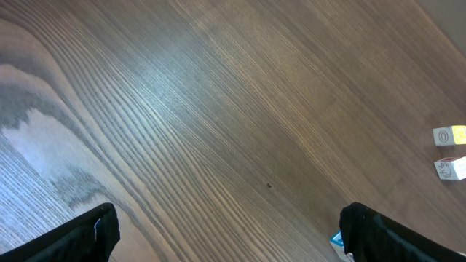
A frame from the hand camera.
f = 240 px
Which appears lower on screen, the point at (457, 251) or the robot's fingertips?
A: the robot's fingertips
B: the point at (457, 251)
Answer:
B
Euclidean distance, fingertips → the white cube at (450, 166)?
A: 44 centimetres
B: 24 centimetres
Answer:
A
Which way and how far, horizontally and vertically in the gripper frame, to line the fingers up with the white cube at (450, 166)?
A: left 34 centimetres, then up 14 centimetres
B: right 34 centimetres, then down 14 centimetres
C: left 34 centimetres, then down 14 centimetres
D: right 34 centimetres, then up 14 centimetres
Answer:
B
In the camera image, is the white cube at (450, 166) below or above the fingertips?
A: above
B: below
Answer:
A
